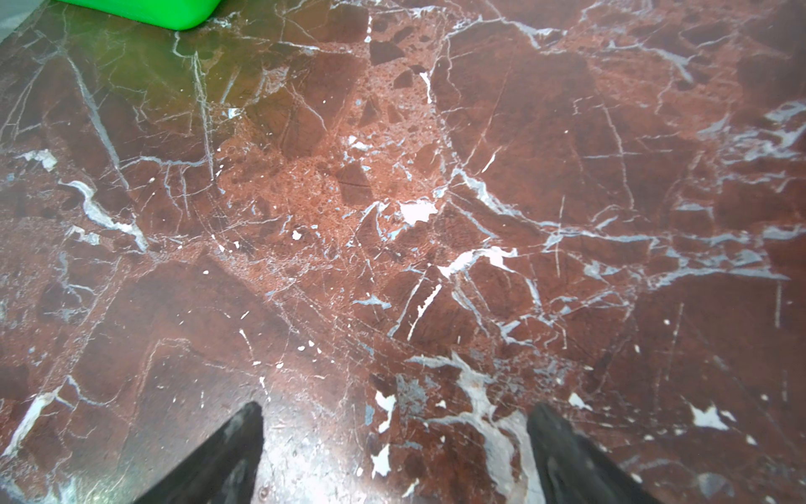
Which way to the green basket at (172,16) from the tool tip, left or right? left
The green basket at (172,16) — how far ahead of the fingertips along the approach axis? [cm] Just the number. 25.7
